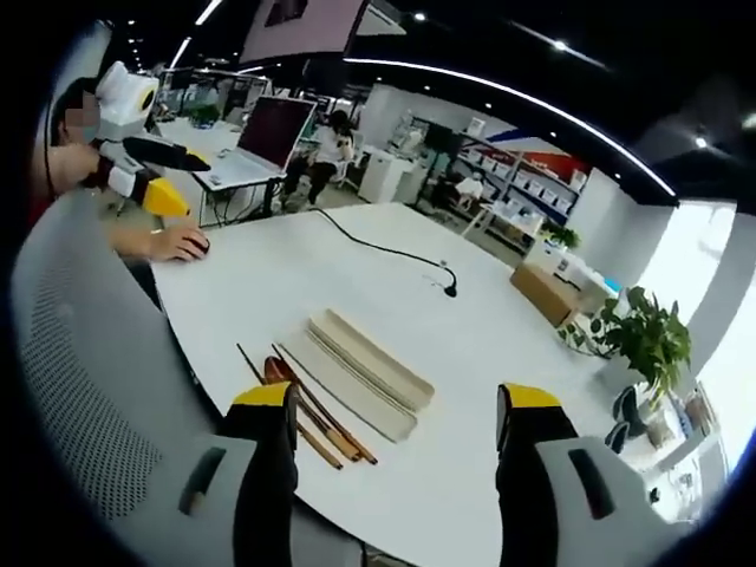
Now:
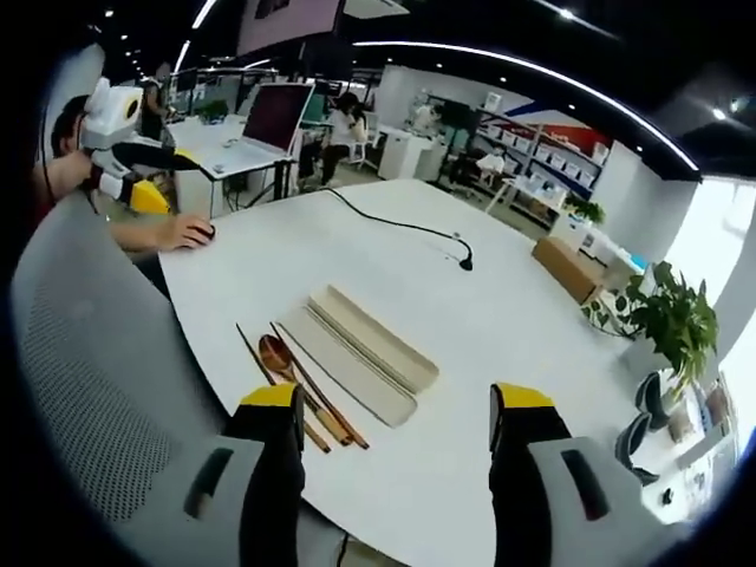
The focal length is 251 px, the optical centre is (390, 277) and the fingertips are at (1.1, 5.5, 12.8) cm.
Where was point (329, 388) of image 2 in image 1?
[335, 409]
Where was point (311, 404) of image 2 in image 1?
[320, 424]
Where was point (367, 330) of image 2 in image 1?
[366, 353]
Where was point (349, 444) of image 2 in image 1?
[358, 460]
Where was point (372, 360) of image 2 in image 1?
[373, 382]
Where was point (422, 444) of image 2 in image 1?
[424, 458]
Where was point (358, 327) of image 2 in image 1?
[358, 350]
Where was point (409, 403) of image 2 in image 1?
[409, 420]
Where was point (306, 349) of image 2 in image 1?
[309, 371]
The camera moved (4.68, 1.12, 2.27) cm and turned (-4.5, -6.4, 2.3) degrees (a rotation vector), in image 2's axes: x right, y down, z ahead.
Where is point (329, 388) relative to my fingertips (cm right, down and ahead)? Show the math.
In image 1: (335, 409)
Lens distortion: large, but it has little effect on this depth
With the camera's turn undone = (335, 409) rotated by (4.5, 6.4, -2.3) degrees = (370, 384)
Shift in x = 370 - 329 = 41 px
Pixels from centre = 370 - 390 = -20 px
Depth = (focal length × move right - pixels from centre × move ahead) / shift = (251 × 4.68 - (-20) × 2.27) / 41 = (1174.68 - (-45.4)) / 41 = 1220.08 / 41 = 29.8 cm
Right of the camera ≈ -8.0 cm
Down from the camera ≈ 14.6 cm
Offset = (right, down, depth) - fingertips = (-8.0, 14.6, 29.8) - (1.1, 5.5, 12.8) = (-9.1, 9.1, 17.0) cm
Between the fingers? no
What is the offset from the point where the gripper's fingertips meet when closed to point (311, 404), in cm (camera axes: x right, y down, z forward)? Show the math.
In image 1: (320, 424)
Lens distortion: large, but it has little effect on this depth
With the camera's turn undone = (320, 424) rotated by (4.5, 6.4, -2.3) degrees = (357, 398)
Shift in x = 357 - 311 = 46 px
Pixels from centre = 357 - 390 = -33 px
Depth = (focal length × move right - pixels from centre × move ahead) / shift = (251 × 4.68 - (-33) × 2.27) / 46 = (1174.68 - (-74.91)) / 46 = 1249.59 / 46 = 27.2 cm
Right of the camera ≈ -9.9 cm
Down from the camera ≈ 15.9 cm
Offset = (right, down, depth) - fingertips = (-9.9, 15.9, 27.2) - (1.1, 5.5, 12.8) = (-11.0, 10.4, 14.4) cm
Between the fingers? no
